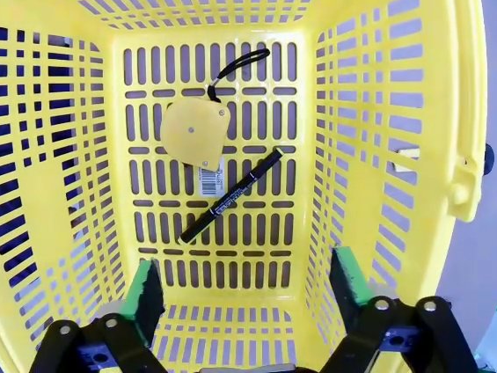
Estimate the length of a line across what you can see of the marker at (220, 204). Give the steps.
True size ≈ 12.8 cm
Endpoints: (182, 240), (280, 151)
Size in the image = √((280 - 182)² + (240 - 151)²) = 132 px
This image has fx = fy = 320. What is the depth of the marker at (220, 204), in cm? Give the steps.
Distance = focal length · true size / size in the image = 320 · 12.8 / 132 = 31.0 cm
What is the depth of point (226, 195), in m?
0.295
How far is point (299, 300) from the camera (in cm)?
31.4
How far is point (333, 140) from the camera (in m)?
0.235
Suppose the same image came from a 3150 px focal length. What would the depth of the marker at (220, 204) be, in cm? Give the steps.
Distance = focal length · true size / size in the image = 3150 · 12.8 / 132 = 305.5 cm
